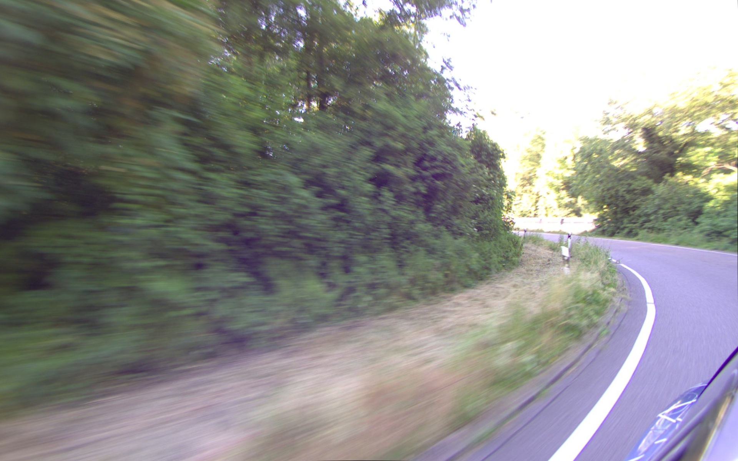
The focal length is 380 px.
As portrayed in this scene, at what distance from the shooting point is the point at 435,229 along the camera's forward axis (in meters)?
11.5

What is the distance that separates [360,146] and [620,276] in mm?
8554

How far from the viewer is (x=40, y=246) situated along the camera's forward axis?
4.59 meters

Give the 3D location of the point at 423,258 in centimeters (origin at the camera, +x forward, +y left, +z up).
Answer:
(953, -148, -78)

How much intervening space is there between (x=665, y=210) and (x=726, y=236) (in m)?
6.88

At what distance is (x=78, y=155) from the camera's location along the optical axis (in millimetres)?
4497

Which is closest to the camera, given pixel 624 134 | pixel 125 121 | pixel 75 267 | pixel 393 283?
pixel 75 267

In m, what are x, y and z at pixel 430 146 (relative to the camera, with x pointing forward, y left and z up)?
(10.48, -1.82, 2.11)

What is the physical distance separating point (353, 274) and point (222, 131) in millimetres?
3595

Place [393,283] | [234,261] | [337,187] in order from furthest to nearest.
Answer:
[337,187]
[393,283]
[234,261]

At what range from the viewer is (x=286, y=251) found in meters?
6.92

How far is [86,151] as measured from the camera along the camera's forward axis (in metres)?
4.81

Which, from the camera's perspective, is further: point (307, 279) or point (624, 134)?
point (624, 134)

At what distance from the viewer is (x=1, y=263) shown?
4.48 metres

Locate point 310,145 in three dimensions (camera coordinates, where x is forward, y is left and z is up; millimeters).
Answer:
(8077, 1126, 1639)

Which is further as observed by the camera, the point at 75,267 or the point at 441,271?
the point at 441,271

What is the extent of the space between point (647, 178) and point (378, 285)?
3248 cm

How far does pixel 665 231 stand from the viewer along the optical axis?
83.2ft

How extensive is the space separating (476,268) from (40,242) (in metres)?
9.85

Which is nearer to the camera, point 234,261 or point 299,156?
point 234,261

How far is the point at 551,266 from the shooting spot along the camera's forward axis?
15.5m

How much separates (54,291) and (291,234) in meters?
3.41

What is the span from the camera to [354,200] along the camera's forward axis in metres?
8.02
